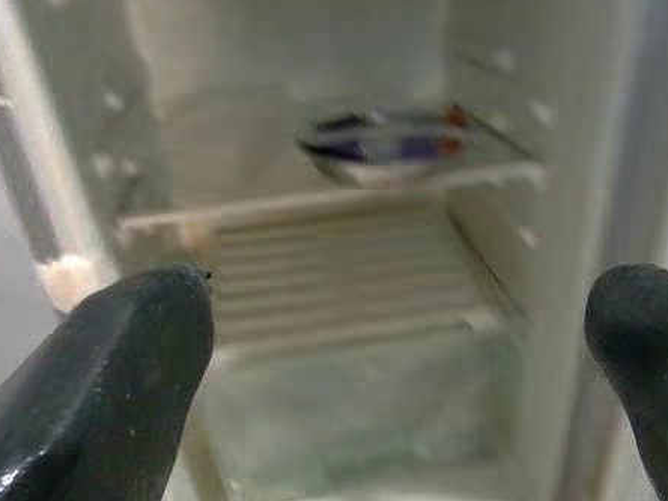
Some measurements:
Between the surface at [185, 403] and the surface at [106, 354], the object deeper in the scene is the surface at [185, 403].
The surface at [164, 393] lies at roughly eight centimetres from the camera.
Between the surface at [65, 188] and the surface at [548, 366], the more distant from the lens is the surface at [548, 366].
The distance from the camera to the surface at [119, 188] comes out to fifty-five centimetres.
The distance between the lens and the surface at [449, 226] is seventy-nine centimetres.
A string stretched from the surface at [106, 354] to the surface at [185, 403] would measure three centimetres.
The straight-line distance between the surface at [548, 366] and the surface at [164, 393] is fifty-nine centimetres.
